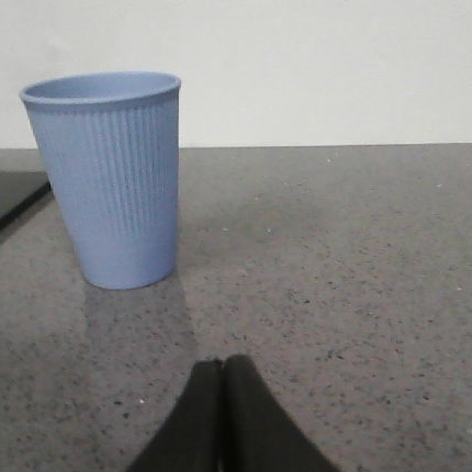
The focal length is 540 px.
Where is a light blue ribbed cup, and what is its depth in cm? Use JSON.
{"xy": [104, 126], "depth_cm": 25.2}
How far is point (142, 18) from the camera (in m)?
0.524
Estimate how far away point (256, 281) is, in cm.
30.6
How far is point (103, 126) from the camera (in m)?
0.251
